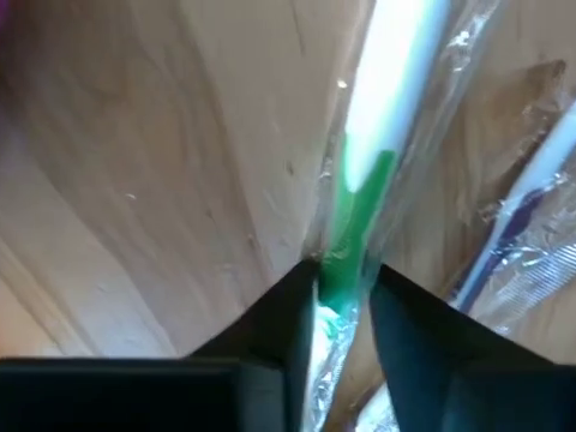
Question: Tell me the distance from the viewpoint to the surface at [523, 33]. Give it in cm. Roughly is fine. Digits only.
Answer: 8

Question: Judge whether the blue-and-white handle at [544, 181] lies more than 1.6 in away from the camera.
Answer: Yes

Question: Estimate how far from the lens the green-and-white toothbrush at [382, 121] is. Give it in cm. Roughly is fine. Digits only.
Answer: 8

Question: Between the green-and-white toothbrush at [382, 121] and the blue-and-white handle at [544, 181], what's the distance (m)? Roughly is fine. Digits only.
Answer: 0.05

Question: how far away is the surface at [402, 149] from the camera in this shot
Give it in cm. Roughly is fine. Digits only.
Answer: 9

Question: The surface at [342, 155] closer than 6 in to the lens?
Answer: Yes

